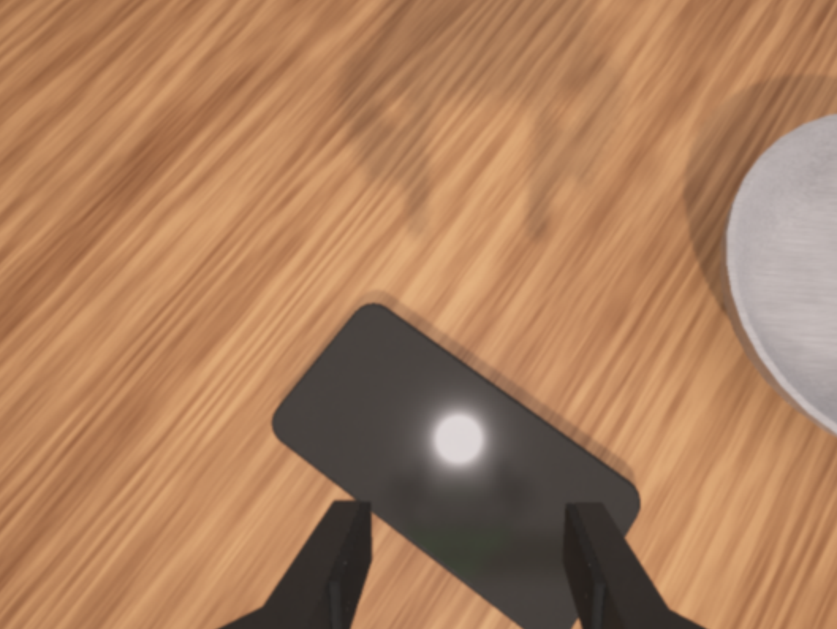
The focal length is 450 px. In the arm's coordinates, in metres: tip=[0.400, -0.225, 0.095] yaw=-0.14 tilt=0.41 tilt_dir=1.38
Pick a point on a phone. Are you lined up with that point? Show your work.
Phone: pixel (450, 463)
Going straight down, the gripper lands at: (464, 485)
Offset right in the image: about -0.005 m
Offset up in the image: about 0.008 m
Image right, in the arm's axes = (cos(yaw), sin(yaw)) = (cos(-0.14), sin(-0.14)) = (0.990, -0.140)
Image up, in the arm's axes = (-sin(yaw), cos(yaw)) = (0.140, 0.990)
Move = offset right * image right + offset up * image up = -0.005 * (0.990, -0.140) + 0.008 * (0.140, 0.990) = (-0.004, 0.009) m
New position = tip + move = (0.400, -0.225) + (-0.004, 0.009) = (0.396, -0.216) m
Distance to move = sqrt((-0.004)^2 + 0.009^2) = 0.010 m
Lined up (within 0.02 m)? 0.010 < 0.02, so yes
